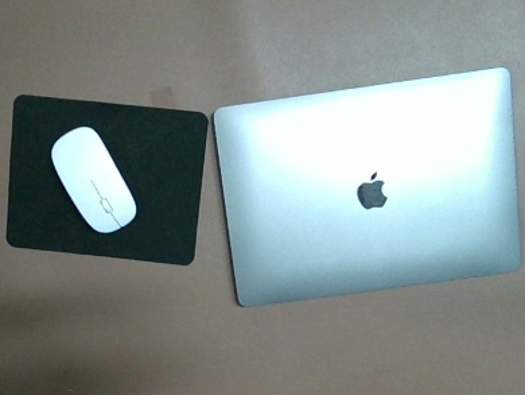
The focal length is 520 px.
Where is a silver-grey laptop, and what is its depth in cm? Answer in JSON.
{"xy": [376, 188], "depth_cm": 54.1}
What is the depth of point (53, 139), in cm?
54.9
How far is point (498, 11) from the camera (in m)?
0.52
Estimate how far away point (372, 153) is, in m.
0.54
